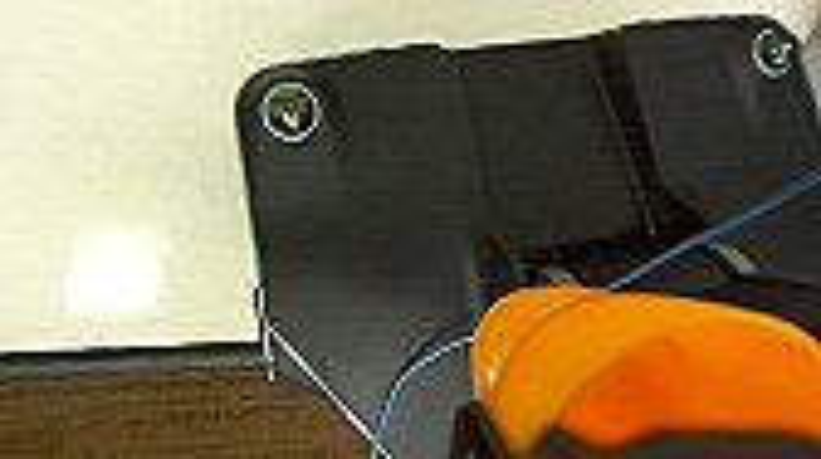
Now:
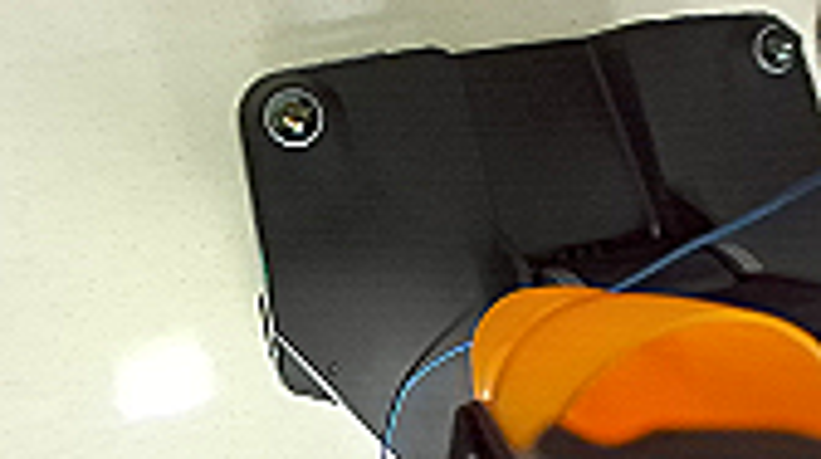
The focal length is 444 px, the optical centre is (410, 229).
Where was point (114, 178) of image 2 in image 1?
[110, 170]
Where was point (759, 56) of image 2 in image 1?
[759, 59]
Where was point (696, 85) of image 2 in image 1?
[694, 86]
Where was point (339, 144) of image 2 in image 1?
[334, 139]
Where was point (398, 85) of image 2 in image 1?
[395, 81]
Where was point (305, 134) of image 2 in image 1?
[300, 129]
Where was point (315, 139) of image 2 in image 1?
[309, 134]
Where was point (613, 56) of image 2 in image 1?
[612, 56]
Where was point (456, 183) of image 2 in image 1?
[453, 180]
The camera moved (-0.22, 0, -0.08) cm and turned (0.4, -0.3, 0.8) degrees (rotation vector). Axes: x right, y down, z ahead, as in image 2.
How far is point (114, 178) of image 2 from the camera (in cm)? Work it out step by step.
Match in image 1: (110, 170)
Lens distortion: small
With the camera's turn undone = (110, 170) rotated by (-0.4, 0.3, -0.8) degrees = (113, 178)
Shift in x = 113 - 114 = -1 px, too small to triangulate
Estimated depth ≈ 66.5 cm
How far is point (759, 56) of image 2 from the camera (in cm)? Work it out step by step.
Match in image 1: (759, 59)
Lens distortion: small
With the camera's turn undone = (759, 59) rotated by (-0.4, 0.3, -0.8) degrees = (759, 57)
Shift in y = 57 - 56 = 1 px, too small to triangulate
Estimated depth ≈ 50.4 cm
